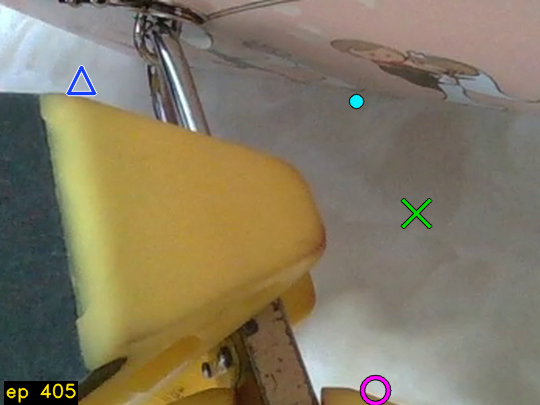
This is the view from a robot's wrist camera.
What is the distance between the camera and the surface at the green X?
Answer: 12.9 cm
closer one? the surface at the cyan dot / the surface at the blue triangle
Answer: The surface at the cyan dot
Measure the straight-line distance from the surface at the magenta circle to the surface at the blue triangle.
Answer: 19.6 cm
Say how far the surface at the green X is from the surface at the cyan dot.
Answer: 3.4 cm
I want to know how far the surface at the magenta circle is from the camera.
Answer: 12.9 cm
